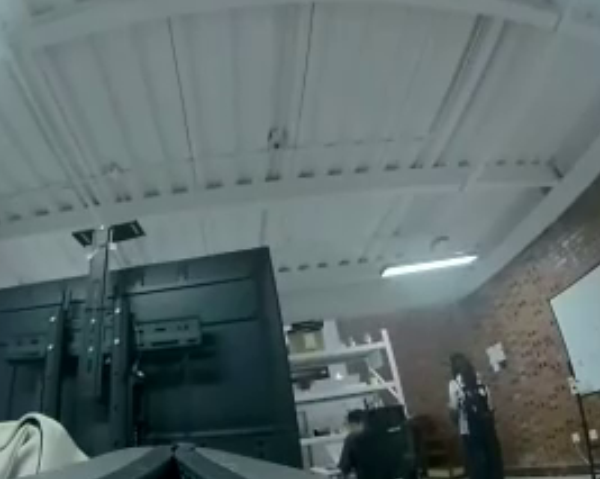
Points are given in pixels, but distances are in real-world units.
Judging from the image, how far is the spot at pixel [300, 167] from the spot at pixel [383, 261]? No need to be exact.
2.3 meters
Out of the spot at pixel [66, 230] and the spot at pixel [315, 358], which one is the farther away?
the spot at pixel [315, 358]
Tell me the distance from the viewpoint to the spot at pixel [140, 396]. No need to be exact.
0.8 meters
Which of the spot at pixel [30, 432] and the spot at pixel [383, 261] is at the greater distance from the camera?
the spot at pixel [383, 261]
How far apart are the spot at pixel [30, 432] and the spot at pixel [66, 230] in real space, point to point? No need to be exact.
2.7 meters
So is the spot at pixel [353, 136] further from the camera than 1.8 meters, would you say?
yes
does the spot at pixel [300, 167] sit further than 7 meters away from the lens
no
